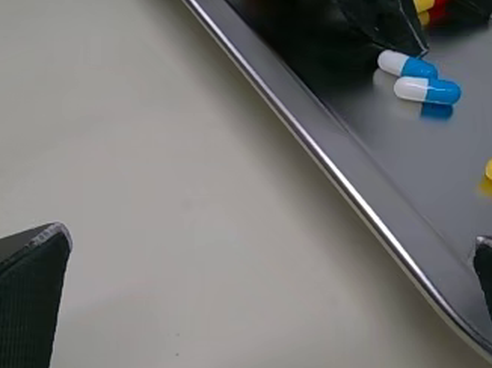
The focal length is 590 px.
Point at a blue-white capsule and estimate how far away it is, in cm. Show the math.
Location: (394, 62)
Endpoints: (380, 58), (436, 76)
Apparent span = √((436 - 380)² + (76 - 58)²) = 59 px
Real span ≈ 2.0 cm
Depth = focal length · real span / apparent span = 590 · 2.0 / 59 = 20.0 cm
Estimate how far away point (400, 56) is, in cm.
19.9
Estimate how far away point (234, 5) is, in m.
0.229
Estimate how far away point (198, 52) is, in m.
0.213
